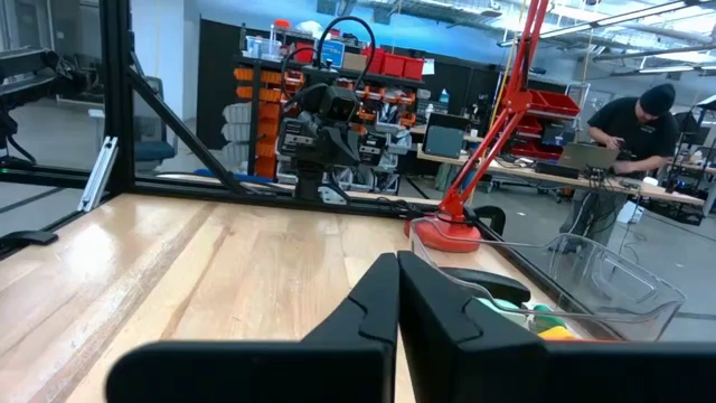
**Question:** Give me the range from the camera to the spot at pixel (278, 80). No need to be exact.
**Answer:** It's about 252 cm away.

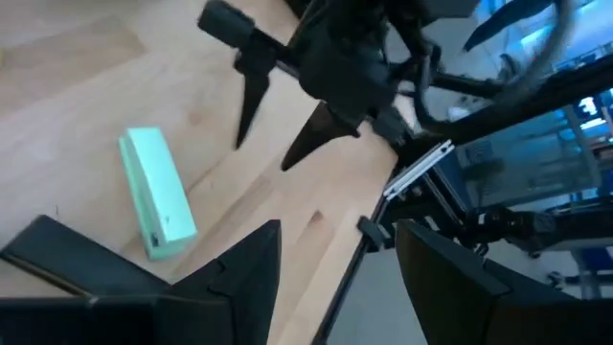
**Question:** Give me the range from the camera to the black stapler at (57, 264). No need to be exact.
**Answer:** It's about 21 cm away.

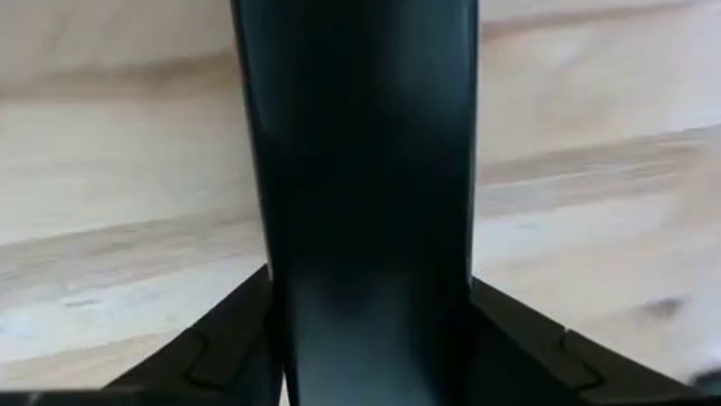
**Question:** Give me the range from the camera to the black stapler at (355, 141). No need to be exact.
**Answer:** It's about 7 cm away.

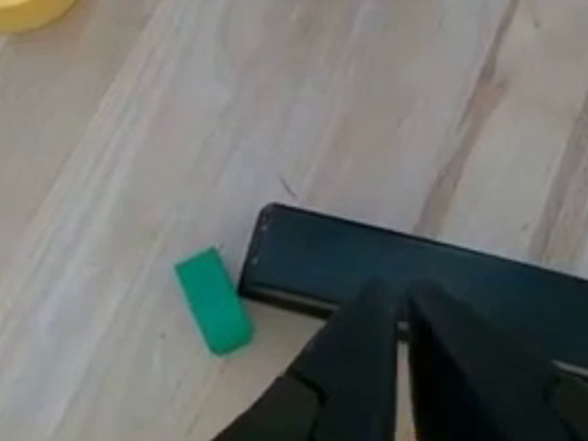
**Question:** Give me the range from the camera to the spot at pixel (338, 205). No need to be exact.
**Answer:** It's about 31 cm away.

